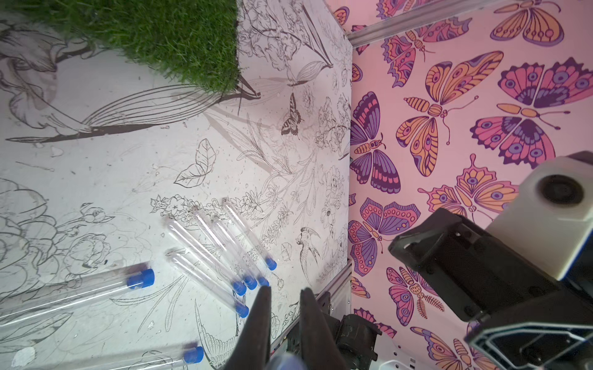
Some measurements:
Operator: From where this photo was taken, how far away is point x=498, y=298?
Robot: approximately 16.9 cm
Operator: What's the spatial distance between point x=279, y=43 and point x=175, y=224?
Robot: approximately 34.2 cm
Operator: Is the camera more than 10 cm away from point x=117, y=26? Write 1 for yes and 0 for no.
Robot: 1
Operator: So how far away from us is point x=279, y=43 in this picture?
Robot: approximately 38.6 cm
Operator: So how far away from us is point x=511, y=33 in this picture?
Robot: approximately 50.4 cm
